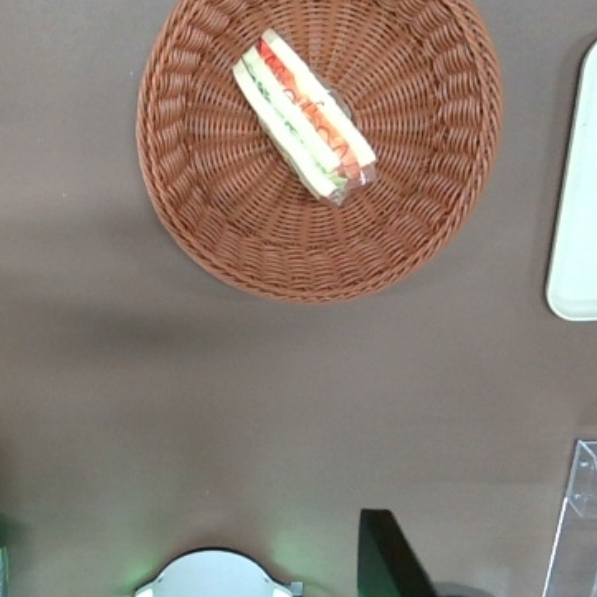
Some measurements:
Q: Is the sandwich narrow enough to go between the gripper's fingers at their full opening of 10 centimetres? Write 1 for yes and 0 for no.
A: 1
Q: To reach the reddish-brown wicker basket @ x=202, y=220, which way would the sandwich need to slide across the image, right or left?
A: left
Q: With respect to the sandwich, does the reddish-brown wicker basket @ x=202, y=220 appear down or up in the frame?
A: down
